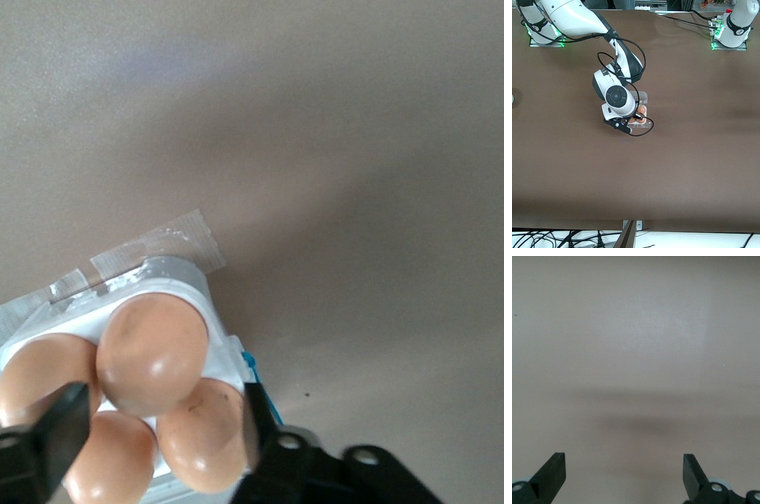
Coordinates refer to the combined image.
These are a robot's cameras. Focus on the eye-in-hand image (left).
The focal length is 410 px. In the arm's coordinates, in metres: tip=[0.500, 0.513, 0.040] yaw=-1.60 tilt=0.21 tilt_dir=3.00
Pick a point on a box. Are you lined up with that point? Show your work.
Box: pixel (200, 295)
Going straight down, the gripper lands at: (166, 401)
Error right in the image: about 0.015 m
Error up in the image: about 0.038 m
Image right, in the arm's axes = (cos(yaw), sin(yaw)) = (cos(-1.60), sin(-1.60)) = (-0.029, -1.000)
Image up, in the arm's axes = (-sin(yaw), cos(yaw)) = (1.000, -0.029)
Move = error right * image right + error up * image up = 0.015 * (-0.029, -1.000) + 0.038 * (1.000, -0.029) = (0.038, -0.016) m
Target = tip + move = (0.500, 0.513) + (0.038, -0.016) = (0.538, 0.497) m
Distance to move = sqrt(0.038^2 + (-0.016)^2) = 0.041 m
Lined up (within 0.02 m)? 0.041 >= 0.02, so no
